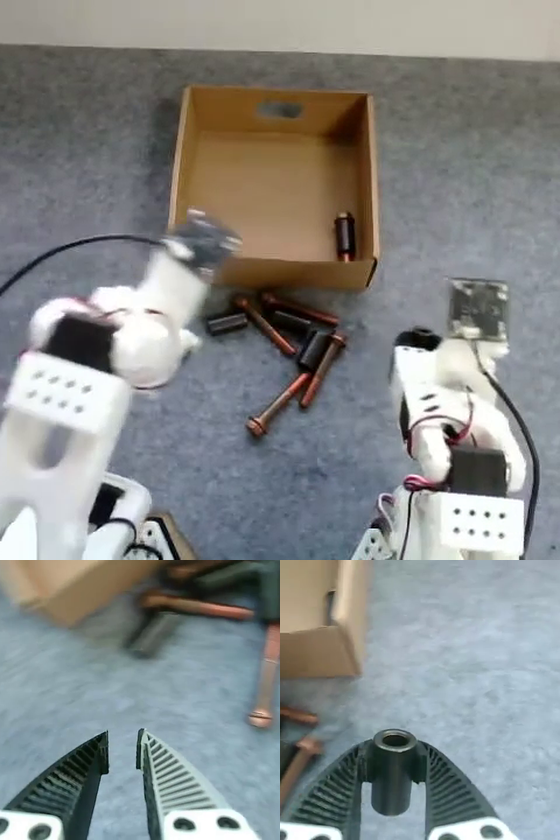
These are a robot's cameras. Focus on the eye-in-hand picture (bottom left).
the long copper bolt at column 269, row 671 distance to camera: 0.189 m
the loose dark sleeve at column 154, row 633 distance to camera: 0.183 m
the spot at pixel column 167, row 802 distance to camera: 0.084 m
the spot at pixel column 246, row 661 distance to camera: 0.192 m
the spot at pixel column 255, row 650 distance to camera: 0.190 m
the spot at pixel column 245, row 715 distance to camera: 0.195 m
